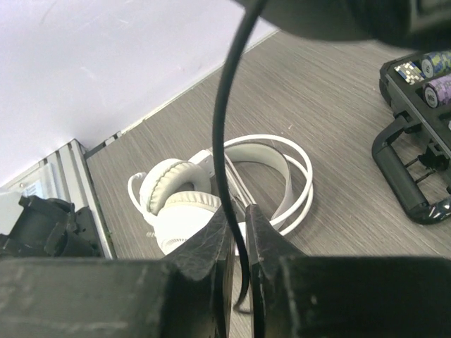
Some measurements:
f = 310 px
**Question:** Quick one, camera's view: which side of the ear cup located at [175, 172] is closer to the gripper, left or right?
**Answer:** Right

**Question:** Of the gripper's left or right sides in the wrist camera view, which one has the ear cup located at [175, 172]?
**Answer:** Left

